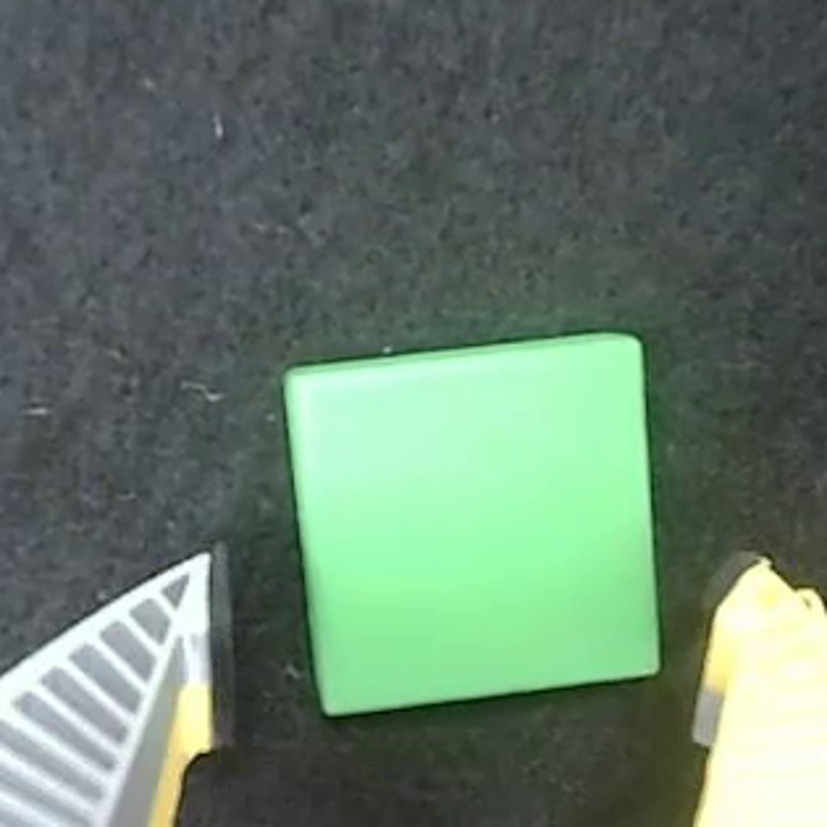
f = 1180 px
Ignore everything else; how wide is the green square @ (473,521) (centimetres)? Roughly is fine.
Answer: Roughly 4 centimetres.
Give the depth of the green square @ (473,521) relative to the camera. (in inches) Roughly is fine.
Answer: Roughly 5 inches.
